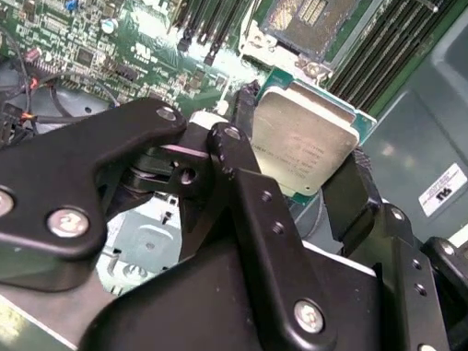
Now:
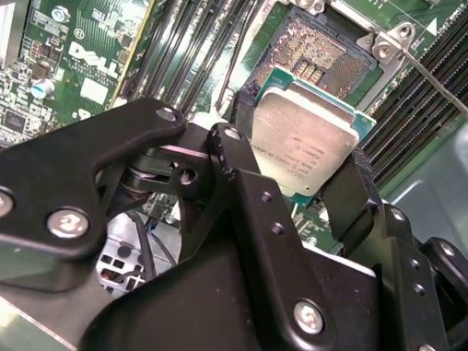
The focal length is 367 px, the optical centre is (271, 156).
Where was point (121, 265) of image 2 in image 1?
hidden
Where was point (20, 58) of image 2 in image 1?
[94, 2]
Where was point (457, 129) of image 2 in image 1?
[433, 47]
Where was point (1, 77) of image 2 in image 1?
[77, 19]
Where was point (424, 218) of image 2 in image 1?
[410, 115]
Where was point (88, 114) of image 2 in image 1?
[143, 48]
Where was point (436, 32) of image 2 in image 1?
out of view
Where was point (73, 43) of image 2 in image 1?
out of view
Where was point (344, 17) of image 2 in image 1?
out of view
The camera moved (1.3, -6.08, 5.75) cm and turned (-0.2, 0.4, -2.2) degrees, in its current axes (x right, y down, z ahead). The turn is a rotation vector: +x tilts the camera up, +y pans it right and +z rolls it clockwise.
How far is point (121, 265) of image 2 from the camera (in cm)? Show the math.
Same point in image 1: hidden, so can't triangulate
Depth ≈ 28.6 cm
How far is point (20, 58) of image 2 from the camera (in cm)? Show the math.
Same point in image 1: (94, 2)
Lens distortion: small
Corrected for the turn = (94, 2) rotated by (0.2, -0.4, 2.2) degrees = (97, -7)
Disparity in x = 97 - 20 = 77 px
Pixels from centre = 97 - 271 = -174 px
Depth = (focal length * move right - pixels from centre * move ahead) / disparity = (367 * 1.3 - (-174) * 5.75) / 77 = (477.1 - (-1000.5)) / 77 = 1477.6 / 77 = 19.2 cm
